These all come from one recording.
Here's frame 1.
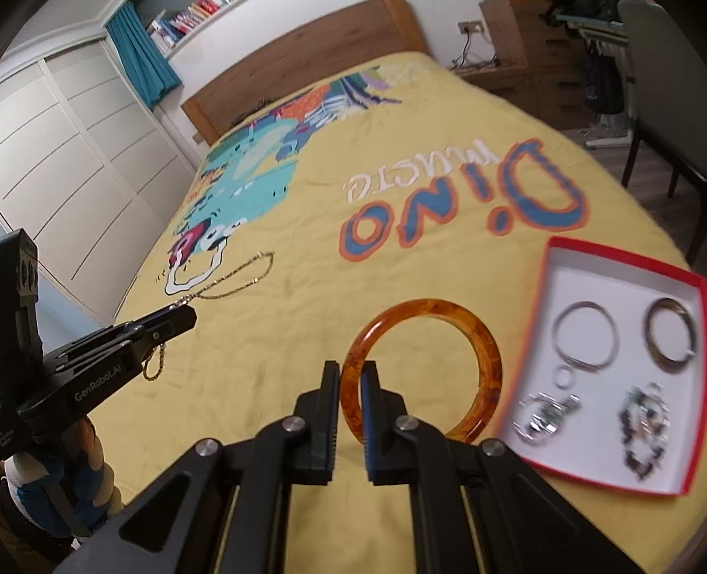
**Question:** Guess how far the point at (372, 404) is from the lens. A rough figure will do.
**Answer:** 3 inches.

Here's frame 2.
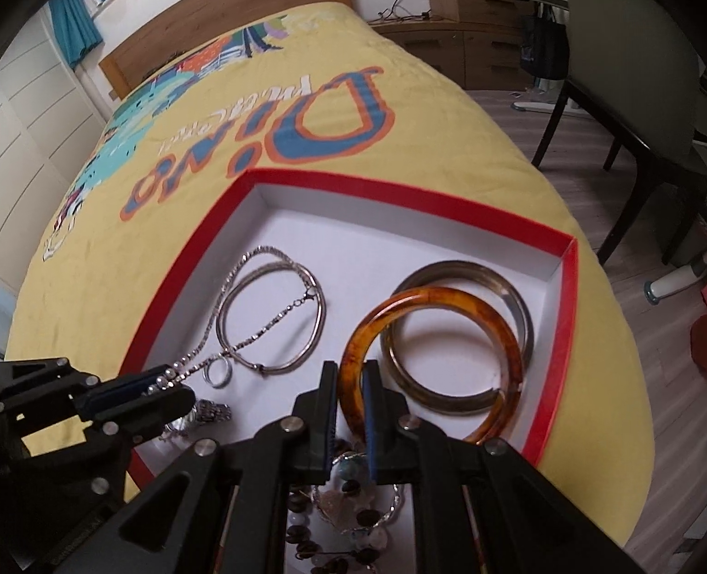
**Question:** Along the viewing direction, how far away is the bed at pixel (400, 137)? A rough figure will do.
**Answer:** 9 inches.

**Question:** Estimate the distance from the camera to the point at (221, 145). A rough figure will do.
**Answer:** 11 inches.

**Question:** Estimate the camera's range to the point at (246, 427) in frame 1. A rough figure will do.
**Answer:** 11 inches.

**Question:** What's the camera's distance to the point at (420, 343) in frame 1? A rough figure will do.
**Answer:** 10 inches.

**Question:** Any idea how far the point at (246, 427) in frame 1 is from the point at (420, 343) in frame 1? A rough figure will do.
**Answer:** 8 inches.

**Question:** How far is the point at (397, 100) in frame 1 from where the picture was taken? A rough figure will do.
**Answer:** 32 inches.

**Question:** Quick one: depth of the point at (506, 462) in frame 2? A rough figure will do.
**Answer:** 2 inches.

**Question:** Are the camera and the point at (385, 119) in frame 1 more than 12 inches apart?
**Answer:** Yes.

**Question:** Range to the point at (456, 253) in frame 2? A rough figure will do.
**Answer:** 6 inches.

